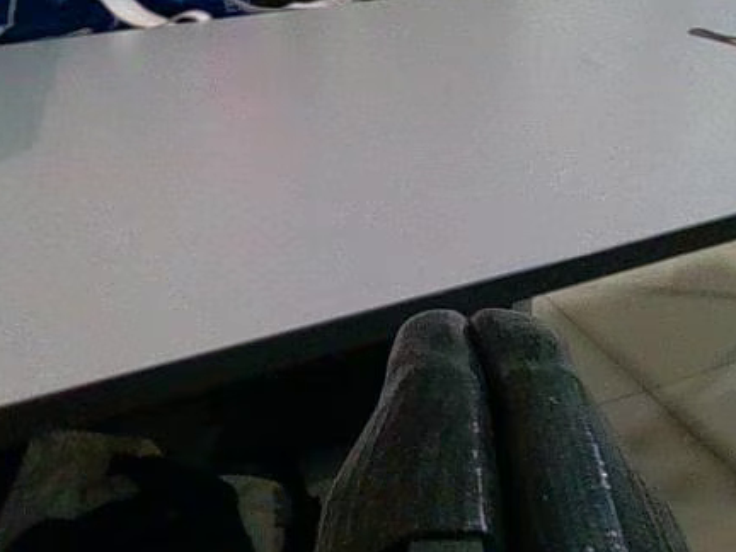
[request] how far away is the point at x=362, y=186 from the camera in this shot
Report lengths in metres. A rough figure will do.
[reply] It's 0.39 m away.
[request] What's the depth of the point at x=638, y=120 in this frame? Report lengths in metres. A rough figure will do.
[reply] The point at x=638, y=120 sits about 0.45 m away.
[request] Find the depth of the point at x=421, y=382. Report lengths in metres. A rough figure will do.
[reply] It's 0.07 m away.
[request] depth from camera for the point at x=53, y=375
Report lengths in metres. A rough figure will do.
[reply] Its depth is about 0.26 m.
